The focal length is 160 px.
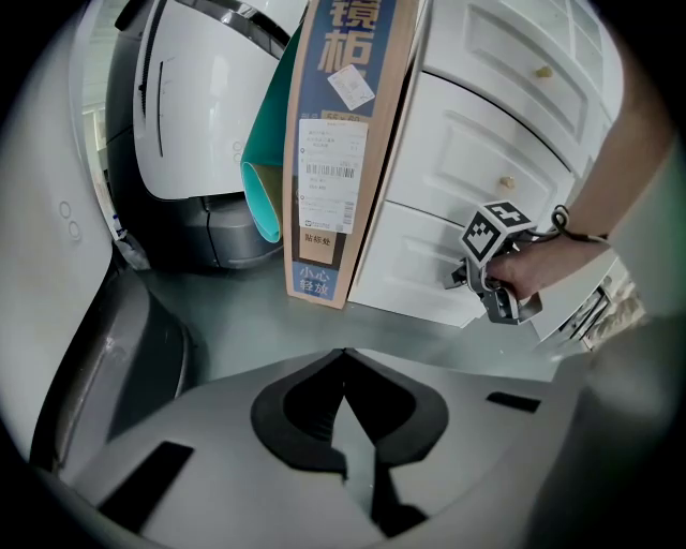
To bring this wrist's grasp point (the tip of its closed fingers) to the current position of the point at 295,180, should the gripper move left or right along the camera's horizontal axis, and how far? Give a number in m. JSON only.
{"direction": "left", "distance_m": 0.087}

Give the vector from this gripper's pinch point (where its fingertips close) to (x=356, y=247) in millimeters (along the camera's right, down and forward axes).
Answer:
(17, -103, 201)

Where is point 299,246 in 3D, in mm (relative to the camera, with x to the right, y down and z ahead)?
(-90, -55, 325)

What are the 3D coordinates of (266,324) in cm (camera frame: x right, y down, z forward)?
(-18.8, 12.7, 36.5)

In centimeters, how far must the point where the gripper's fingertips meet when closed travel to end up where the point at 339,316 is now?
32.0

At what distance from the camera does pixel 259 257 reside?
41.0cm

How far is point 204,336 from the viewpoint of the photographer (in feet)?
0.990

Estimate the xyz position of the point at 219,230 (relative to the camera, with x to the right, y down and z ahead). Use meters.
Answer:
(-0.297, -0.102, 0.327)

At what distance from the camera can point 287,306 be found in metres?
0.416

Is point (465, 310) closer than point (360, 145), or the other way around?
point (360, 145)

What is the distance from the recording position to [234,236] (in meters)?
0.344

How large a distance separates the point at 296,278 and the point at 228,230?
202mm

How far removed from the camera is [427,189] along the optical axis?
0.235 m

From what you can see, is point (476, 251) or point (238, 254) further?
point (238, 254)

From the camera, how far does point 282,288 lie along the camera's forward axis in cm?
45.2

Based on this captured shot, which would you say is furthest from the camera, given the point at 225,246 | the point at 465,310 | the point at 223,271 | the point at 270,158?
the point at 223,271

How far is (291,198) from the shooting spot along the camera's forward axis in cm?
26.2

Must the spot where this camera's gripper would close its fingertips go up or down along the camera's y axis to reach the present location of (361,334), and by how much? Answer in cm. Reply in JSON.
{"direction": "down", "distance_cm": 10.2}

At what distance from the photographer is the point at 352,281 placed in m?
0.409

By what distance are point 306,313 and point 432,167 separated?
1.358ft

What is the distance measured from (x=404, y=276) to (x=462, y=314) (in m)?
0.246

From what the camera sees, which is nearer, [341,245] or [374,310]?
[341,245]

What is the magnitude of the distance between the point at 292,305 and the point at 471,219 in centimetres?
42.9

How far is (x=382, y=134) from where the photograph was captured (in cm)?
18.4

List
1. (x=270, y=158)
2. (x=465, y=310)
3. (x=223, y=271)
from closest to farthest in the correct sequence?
1. (x=270, y=158)
2. (x=465, y=310)
3. (x=223, y=271)

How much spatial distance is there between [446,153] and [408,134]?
0.216 feet

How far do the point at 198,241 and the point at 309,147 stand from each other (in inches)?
14.37
